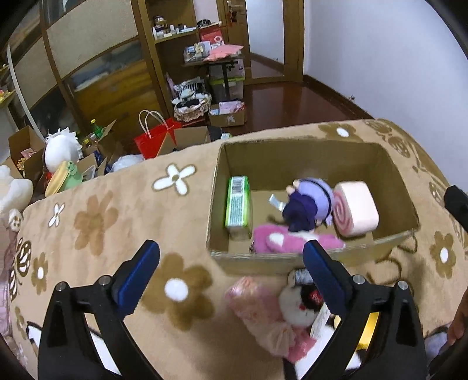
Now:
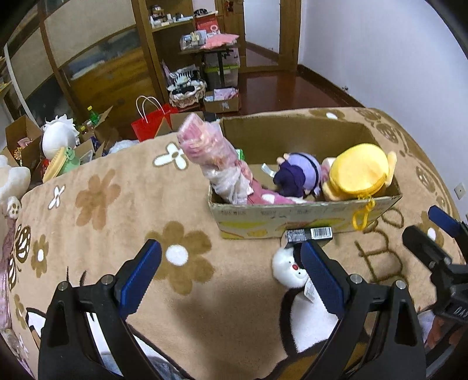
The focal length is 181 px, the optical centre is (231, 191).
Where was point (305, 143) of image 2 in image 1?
[316, 166]
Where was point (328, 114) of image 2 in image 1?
[338, 130]
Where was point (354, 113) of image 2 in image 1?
[365, 127]
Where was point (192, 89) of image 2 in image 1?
[197, 102]
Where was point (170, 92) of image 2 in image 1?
[175, 105]
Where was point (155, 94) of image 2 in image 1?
[160, 107]
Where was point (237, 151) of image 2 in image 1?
[242, 178]
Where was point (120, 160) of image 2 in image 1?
[119, 181]
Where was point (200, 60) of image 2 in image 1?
[204, 72]
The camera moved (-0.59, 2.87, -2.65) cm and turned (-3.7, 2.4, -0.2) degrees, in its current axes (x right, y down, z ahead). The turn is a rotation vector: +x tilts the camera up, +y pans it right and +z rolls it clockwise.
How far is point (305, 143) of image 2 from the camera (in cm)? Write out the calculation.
In image 1: (316, 166)
Lens distortion: too large to triangulate
Estimated depth ≈ 27.5 cm
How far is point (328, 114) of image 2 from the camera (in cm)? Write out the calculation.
In image 1: (338, 130)
Lens distortion: too large to triangulate
Estimated depth ≈ 40.3 cm
